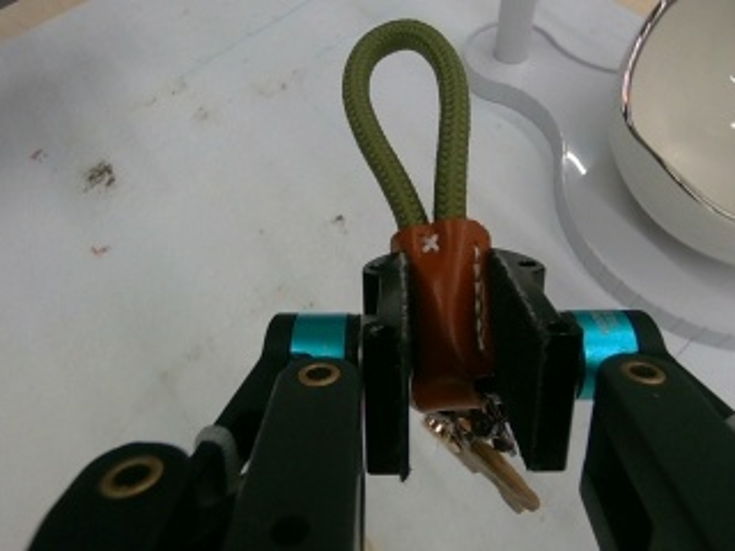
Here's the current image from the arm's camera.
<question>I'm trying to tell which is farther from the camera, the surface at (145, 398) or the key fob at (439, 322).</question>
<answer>the surface at (145, 398)</answer>
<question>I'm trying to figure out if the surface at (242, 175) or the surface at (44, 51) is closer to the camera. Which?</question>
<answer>the surface at (242, 175)</answer>
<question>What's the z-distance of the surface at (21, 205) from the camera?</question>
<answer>approximately 31.3 cm</answer>
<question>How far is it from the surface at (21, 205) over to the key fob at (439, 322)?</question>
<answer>approximately 31.4 cm</answer>
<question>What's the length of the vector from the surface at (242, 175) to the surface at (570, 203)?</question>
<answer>approximately 18.6 cm</answer>
